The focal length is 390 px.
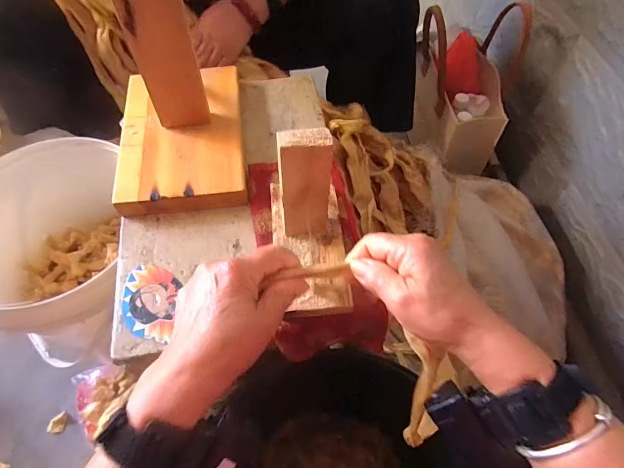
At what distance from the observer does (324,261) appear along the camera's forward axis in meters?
0.386

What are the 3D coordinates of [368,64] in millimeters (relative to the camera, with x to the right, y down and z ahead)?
(111, -336, 779)

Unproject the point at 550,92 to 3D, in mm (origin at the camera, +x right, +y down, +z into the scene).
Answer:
(497, -294, 816)

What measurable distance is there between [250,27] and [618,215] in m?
0.717

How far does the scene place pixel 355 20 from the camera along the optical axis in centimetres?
73.7

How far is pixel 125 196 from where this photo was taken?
1.360 ft

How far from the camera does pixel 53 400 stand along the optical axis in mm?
768

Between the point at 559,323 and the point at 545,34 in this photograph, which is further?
the point at 545,34

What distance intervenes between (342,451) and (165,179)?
47.5cm

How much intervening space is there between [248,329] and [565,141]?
0.809 meters

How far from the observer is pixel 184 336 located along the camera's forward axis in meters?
0.265

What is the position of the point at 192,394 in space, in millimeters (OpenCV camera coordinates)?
(-75, 101, 246)

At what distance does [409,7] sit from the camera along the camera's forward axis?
2.233 ft

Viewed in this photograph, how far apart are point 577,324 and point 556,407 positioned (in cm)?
71.3

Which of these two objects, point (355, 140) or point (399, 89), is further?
point (399, 89)

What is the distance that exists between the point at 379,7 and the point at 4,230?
0.749 m

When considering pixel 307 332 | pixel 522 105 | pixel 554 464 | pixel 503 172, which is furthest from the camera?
pixel 503 172

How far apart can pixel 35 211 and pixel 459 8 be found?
1226mm

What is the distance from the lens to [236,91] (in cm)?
49.9

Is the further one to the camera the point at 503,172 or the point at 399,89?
the point at 503,172

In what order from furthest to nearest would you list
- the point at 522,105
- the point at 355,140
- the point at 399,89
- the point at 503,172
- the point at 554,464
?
the point at 503,172, the point at 522,105, the point at 399,89, the point at 355,140, the point at 554,464

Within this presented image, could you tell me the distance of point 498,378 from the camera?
25.8 centimetres

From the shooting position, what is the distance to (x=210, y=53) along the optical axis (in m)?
0.635
